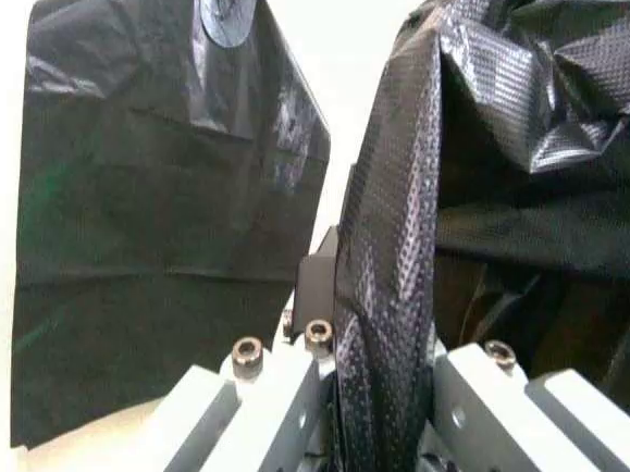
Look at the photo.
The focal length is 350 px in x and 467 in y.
spatial distance the spot at pixel (456, 456) to the spot at pixel (579, 118) (centimeters) = 8
camera proximity the spot at pixel (456, 456) vs the spot at pixel (320, 269) = spot at pixel (456, 456)
the spot at pixel (480, 361) vs the spot at pixel (579, 118) closest = spot at pixel (480, 361)
lens-to-spot at pixel (244, 315) distance (centimeters) = 44
direct distance the spot at pixel (244, 315)–the spot at pixel (469, 415) (centimeters) = 39
relative depth the spot at pixel (227, 251) wrt the spot at pixel (469, 415) (centimeters) = 33
Euclidean the spot at pixel (480, 361)–the spot at pixel (227, 251) (centimeters) = 35
